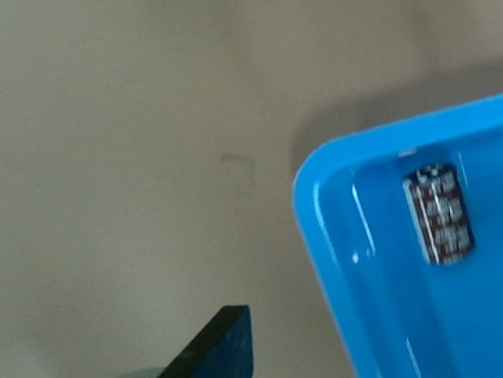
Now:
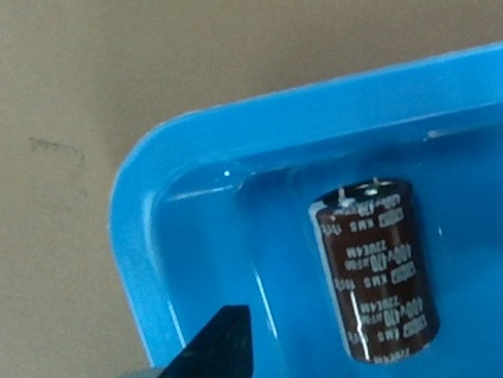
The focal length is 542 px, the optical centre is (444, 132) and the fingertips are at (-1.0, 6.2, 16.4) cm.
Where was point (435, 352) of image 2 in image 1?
[475, 255]
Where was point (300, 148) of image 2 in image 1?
[398, 152]
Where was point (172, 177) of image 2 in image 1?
[328, 173]
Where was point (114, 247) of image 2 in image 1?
[297, 213]
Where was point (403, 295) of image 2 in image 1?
[457, 226]
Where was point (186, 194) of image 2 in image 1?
[335, 181]
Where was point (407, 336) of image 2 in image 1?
[460, 249]
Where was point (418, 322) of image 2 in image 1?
[465, 240]
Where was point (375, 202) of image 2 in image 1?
[440, 178]
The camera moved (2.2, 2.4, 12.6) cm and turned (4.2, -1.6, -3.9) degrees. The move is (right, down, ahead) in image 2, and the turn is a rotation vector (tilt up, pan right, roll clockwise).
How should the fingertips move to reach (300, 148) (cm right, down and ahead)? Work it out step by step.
In image 1: (398, 152)
Lens distortion: small
With the camera's turn undone = (398, 152) rotated by (-4.2, 1.6, 3.9) degrees = (410, 189)
Disparity in x = 410 - 300 = 110 px
Pixels from centre = 410 - 444 = -34 px
Depth = (focal length × move right - pixels from centre × move ahead) / disparity = (542 × 2.2 - (-34) × 12.6) / 110 = (1192.4 - (-428.4)) / 110 = 1620.8 / 110 = 14.7 cm
Right of the camera = (x - centre x) × depth / focal length = (300 - 444) × 14.7 / 542 = -3.9 cm
Down from the camera = (y - centre y) × depth / focal length = (148 - 132) × 14.7 / 542 = 0.4 cm
Offset = (right, down, depth) - fingertips = (-3.9, 0.4, 14.7) - (-1.0, 6.2, 16.4) = (-2.9, -5.8, -1.7) cm
Between the fingers? no
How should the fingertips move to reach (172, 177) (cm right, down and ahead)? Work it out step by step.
In image 1: (328, 173)
Lens distortion: small
With the camera's turn undone = (328, 173) rotated by (-4.2, 1.6, 3.9) degrees = (339, 205)
Disparity in x = 339 - 172 = 167 px
Pixels from centre = 339 - 444 = -105 px
Depth = (focal length × move right - pixels from centre × move ahead) / disparity = (542 × 2.2 - (-105) × 12.6) / 167 = (1192.4 - (-1323)) / 167 = 2515.4 / 167 = 15.1 cm
Right of the camera = (x - centre x) × depth / focal length = (172 - 444) × 15.1 / 542 = -7.6 cm
Down from the camera = (y - centre y) × depth / focal length = (177 - 132) × 15.1 / 542 = 1.3 cm
Offset = (right, down, depth) - fingertips = (-7.6, 1.3, 15.1) - (-1.0, 6.2, 16.4) = (-6.6, -4.9, -1.3) cm
Between the fingers? no
